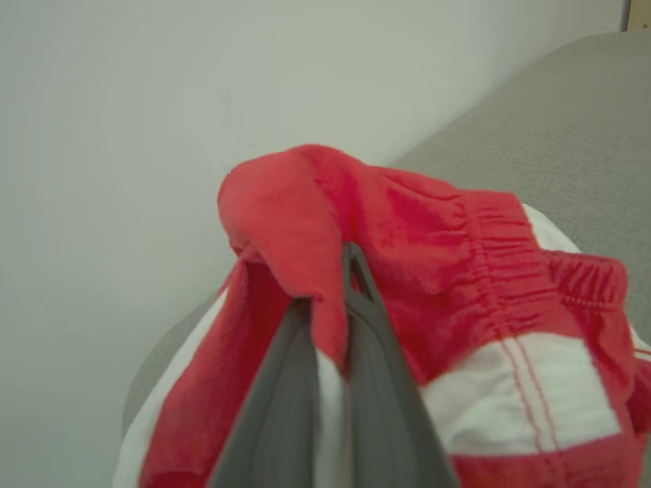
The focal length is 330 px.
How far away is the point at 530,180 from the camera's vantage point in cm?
30.6

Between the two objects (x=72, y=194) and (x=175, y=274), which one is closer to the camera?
(x=72, y=194)

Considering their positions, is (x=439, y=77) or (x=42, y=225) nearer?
(x=42, y=225)

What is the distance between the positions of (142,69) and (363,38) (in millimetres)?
240

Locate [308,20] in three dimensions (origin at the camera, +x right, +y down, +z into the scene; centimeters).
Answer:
(-1.7, -21.9, 32.3)

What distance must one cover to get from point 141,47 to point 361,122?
25.7cm

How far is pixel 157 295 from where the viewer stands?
0.348 m

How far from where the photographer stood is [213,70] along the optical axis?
11.30 inches

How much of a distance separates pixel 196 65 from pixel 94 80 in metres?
0.080

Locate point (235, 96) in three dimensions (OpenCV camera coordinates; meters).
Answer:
(-0.084, -0.139, 0.310)

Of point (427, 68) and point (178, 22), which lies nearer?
point (178, 22)

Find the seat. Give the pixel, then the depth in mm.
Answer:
(629, 135), 321 mm

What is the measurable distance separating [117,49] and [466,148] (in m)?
0.348

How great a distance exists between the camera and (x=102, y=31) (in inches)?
8.91

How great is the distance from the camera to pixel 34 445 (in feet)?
1.088

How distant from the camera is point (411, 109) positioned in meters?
0.474

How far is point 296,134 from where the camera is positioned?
1.220ft

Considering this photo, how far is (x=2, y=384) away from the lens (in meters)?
0.285
